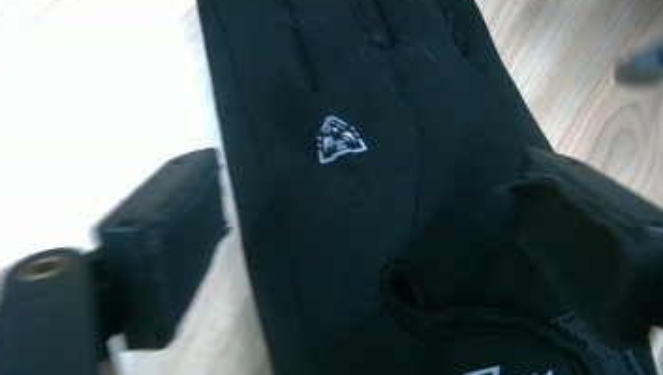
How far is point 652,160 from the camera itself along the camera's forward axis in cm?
16.5

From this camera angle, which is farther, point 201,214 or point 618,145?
point 618,145

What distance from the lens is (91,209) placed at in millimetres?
134

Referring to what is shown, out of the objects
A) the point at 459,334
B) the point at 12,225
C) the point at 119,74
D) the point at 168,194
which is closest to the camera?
the point at 168,194

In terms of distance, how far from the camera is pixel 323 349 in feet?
0.33

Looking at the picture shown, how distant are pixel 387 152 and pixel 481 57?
5.3cm

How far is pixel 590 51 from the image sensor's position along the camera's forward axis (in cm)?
18.0

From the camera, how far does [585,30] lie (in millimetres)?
184

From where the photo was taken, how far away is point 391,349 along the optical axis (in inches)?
3.95

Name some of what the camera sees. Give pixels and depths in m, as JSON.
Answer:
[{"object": "logo-marked black glove", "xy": [367, 145], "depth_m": 0.116}]

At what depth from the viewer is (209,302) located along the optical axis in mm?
129

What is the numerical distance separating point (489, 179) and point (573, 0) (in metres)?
0.13

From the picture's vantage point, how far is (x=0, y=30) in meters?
0.15

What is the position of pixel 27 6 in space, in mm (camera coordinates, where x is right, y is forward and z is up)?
(-115, 155, 69)

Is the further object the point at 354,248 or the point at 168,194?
the point at 354,248

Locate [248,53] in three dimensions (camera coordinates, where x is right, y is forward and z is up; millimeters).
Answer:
(-26, 127, 42)

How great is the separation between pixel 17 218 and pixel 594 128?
0.705 ft

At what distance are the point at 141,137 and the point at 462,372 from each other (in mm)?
125
